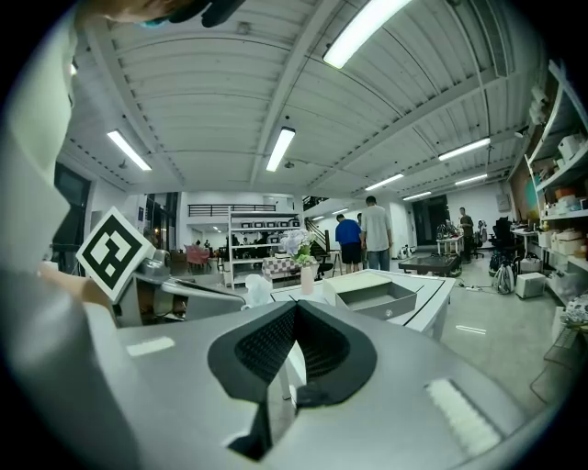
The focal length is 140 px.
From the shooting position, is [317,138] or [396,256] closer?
[317,138]

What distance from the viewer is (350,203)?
16.392ft

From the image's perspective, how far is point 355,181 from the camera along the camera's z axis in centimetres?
400.7

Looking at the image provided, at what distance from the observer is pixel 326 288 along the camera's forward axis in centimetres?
50.9

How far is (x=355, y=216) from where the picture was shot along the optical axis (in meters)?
4.968

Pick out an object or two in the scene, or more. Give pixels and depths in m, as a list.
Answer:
- grey tray [377, 298]: 0.444 m

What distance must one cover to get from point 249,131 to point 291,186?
240.9 cm

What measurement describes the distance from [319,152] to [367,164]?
1.361m

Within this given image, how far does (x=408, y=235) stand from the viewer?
15.064 feet

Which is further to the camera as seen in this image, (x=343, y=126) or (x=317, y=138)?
(x=317, y=138)

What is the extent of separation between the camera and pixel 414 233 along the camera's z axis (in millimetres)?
4546

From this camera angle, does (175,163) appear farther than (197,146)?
Yes

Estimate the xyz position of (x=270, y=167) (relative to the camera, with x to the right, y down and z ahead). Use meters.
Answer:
(-0.488, -1.266, 2.500)

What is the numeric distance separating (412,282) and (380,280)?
0.273 m

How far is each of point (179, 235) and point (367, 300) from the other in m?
8.437

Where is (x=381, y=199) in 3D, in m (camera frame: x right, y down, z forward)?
(3.211, -1.261, 4.651)

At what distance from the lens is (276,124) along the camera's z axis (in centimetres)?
181.3

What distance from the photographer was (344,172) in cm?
342.7
